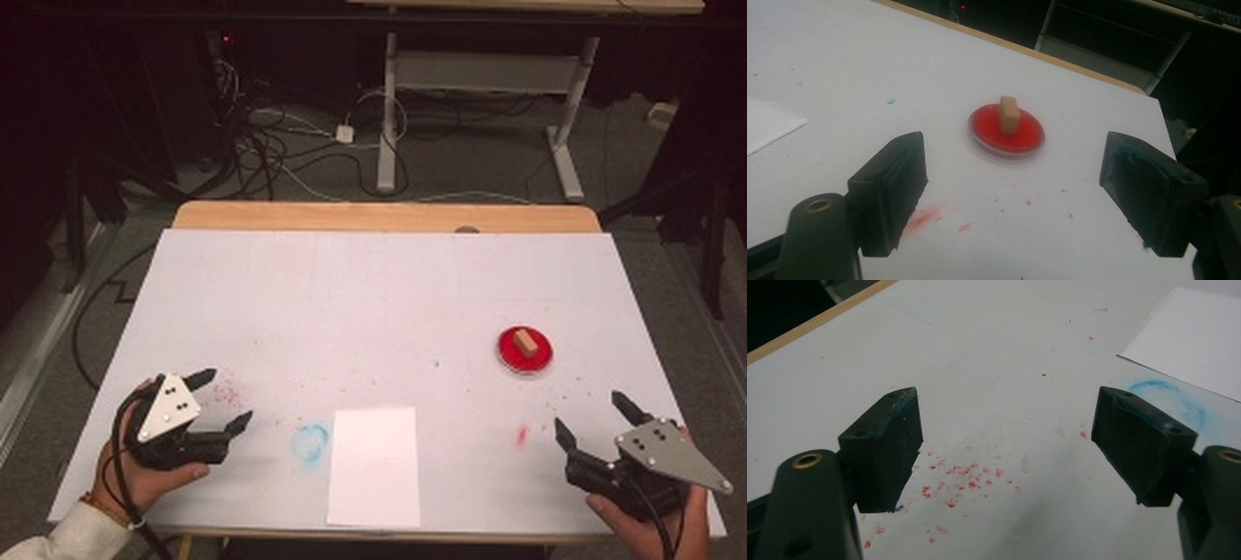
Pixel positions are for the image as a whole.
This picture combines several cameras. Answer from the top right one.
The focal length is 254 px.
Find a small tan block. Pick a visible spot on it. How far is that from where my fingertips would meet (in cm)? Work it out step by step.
Where the fingertips would meet: pixel (1013, 154), depth: about 11.2 cm
Small tan block: pixel (1009, 115), depth: about 23.3 cm
Forward = object depth - fingertip depth = 23.3 - 11.2 = 12.1 cm
Right of the fingertips: about 0.6 cm
Down from the fingertips: about -2.9 cm
Total distance = sqrt(forward^2 + right^2 + down^2) = sqrt(12.1^2 + 0.6^2 + (-2.9)^2) = 12.5 cm
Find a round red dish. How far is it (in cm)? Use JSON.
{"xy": [1029, 138], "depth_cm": 25.1}
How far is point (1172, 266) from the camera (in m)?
0.19
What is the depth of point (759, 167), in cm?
18.3
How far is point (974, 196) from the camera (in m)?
0.20
